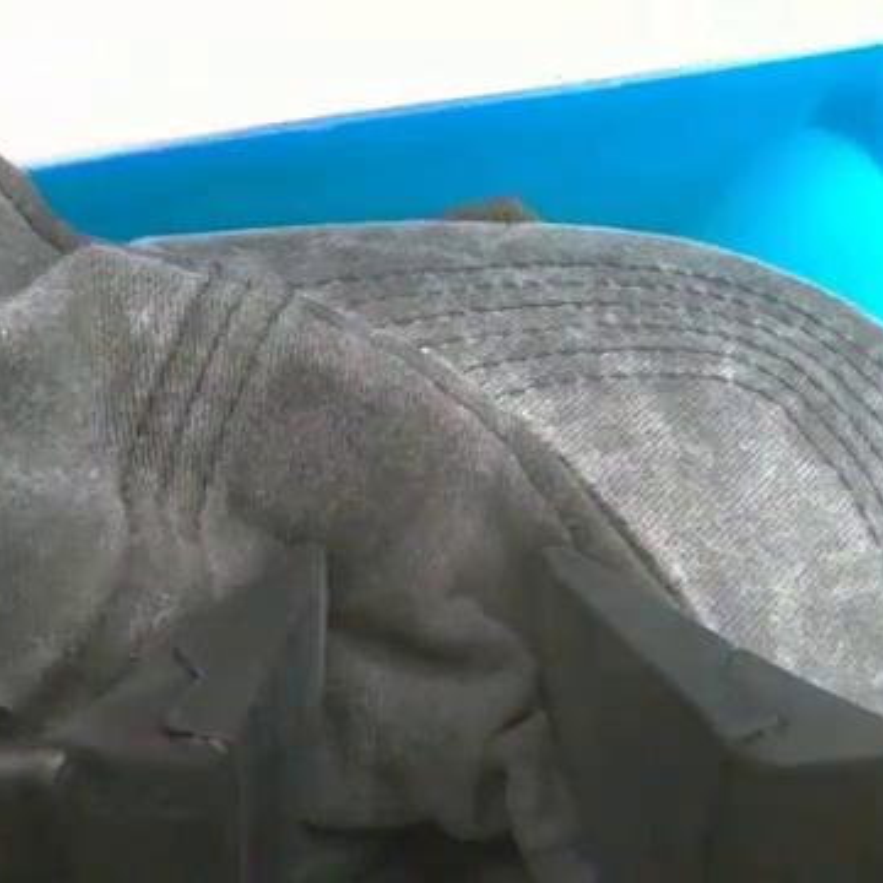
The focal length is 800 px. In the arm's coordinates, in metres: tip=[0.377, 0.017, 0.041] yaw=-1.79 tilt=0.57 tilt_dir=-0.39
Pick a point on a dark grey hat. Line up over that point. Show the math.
Dark grey hat: pixel (391, 420)
Going straight down, the gripper lands at: (436, 580)
Offset right in the image ≈ -0.008 m
Offset up in the image ≈ 0.019 m
Image right, in the arm's axes = (cos(yaw), sin(yaw)) = (cos(-1.79), sin(-1.79)) = (-0.217, -0.976)
Image up, in the arm's axes = (-sin(yaw), cos(yaw)) = (0.976, -0.217)
Move = offset right * image right + offset up * image up = -0.008 * (-0.217, -0.976) + 0.019 * (0.976, -0.217) = (0.020, 0.004) m
Target = tip + move = (0.377, 0.017) + (0.020, 0.004) = (0.397, 0.021) m
Distance to move = sqrt(0.020^2 + 0.004^2) = 0.02040 m
Already lined up (within 0.02 m)? 0.02040 >= 0.02, so no
